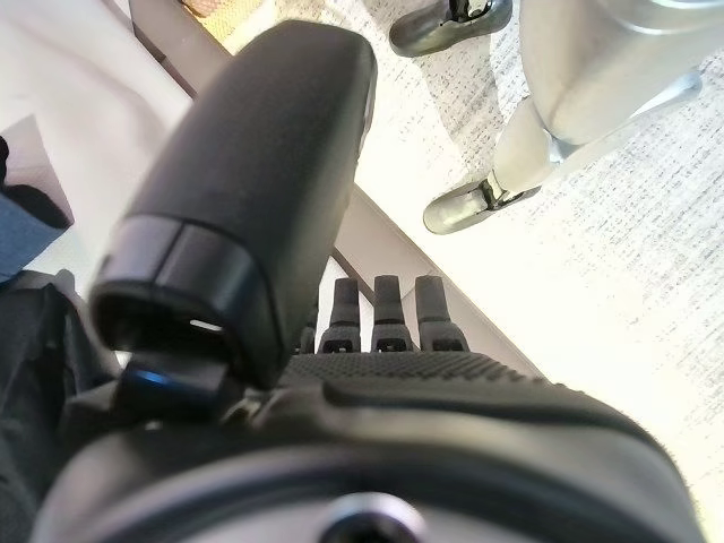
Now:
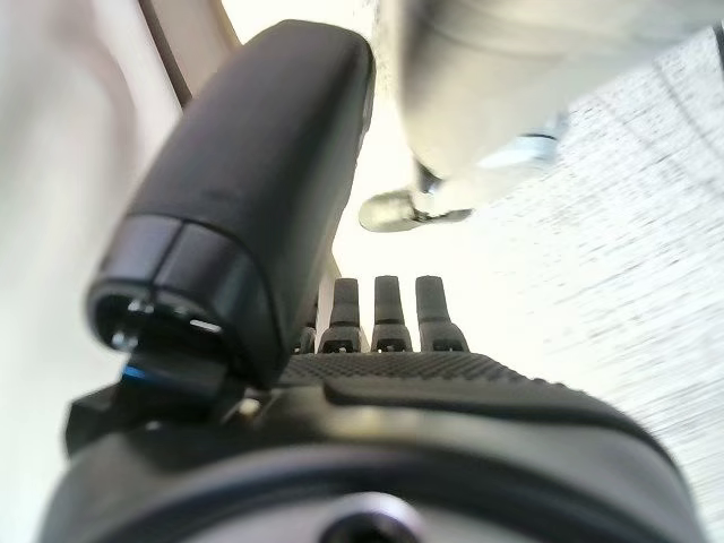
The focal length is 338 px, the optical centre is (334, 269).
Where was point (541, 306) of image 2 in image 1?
[645, 244]
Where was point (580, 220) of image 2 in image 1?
[651, 151]
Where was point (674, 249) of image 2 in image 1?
out of view
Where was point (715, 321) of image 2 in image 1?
out of view
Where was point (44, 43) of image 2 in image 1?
[140, 160]
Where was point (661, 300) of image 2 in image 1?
out of view
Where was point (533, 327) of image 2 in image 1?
[645, 268]
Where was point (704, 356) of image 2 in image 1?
out of view
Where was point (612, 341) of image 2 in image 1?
out of view
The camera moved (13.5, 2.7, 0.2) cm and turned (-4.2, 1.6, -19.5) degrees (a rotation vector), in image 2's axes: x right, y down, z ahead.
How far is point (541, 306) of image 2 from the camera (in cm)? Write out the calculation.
In image 1: (645, 244)
Lens distortion: small
With the camera's turn undone = (645, 244) rotated by (4.2, -1.6, 19.5) degrees = (622, 322)
Parallax in x = 622 - 541 = 81 px
Pixels from centre = 622 - 334 = 288 px
Depth = (focal length * move right - pixels from centre * move ahead) / parallax = (338 * 13.5 - 288 * 0.2) / 81 = (4563 - 57.6) / 81 = 4505.4 / 81 = 55.6 cm
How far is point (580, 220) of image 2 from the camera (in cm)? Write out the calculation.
In image 1: (651, 151)
Lens distortion: small
With the camera's turn undone = (651, 151) rotated by (4.2, -1.6, 19.5) degrees = (664, 238)
Parallax in x = 664 - 580 = 84 px
Pixels from centre = 664 - 334 = 330 px
Depth = (focal length * move right - pixels from centre * move ahead) / parallax = (338 * 13.5 - 330 * 0.2) / 84 = (4563 - 66) / 84 = 4497 / 84 = 53.5 cm
